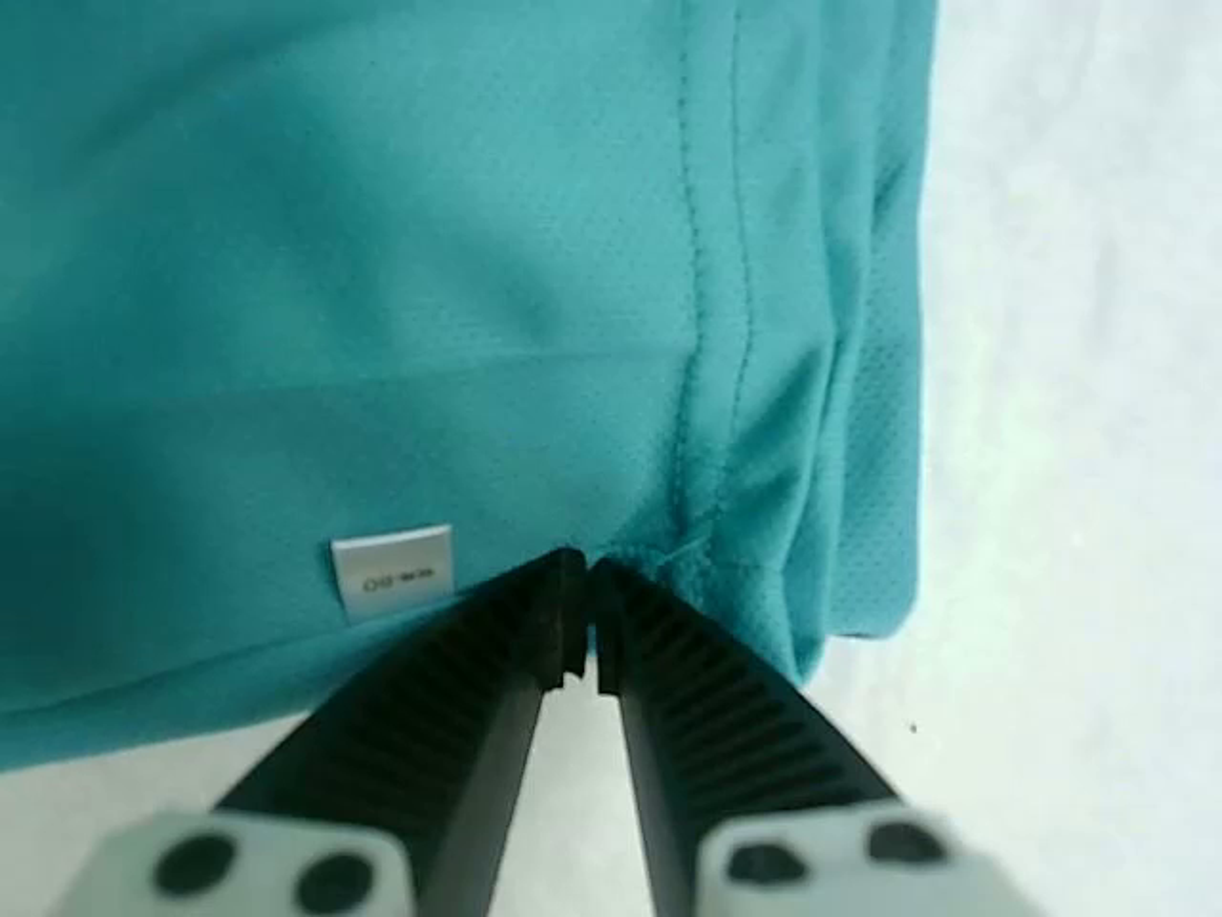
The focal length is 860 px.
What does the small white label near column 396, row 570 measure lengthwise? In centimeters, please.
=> 1.6 cm
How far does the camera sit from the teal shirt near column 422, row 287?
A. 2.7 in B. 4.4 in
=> B. 4.4 in
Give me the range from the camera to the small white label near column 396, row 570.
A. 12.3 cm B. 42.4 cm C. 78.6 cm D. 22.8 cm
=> A. 12.3 cm
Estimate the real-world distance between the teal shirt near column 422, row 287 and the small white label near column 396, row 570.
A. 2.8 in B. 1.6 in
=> B. 1.6 in
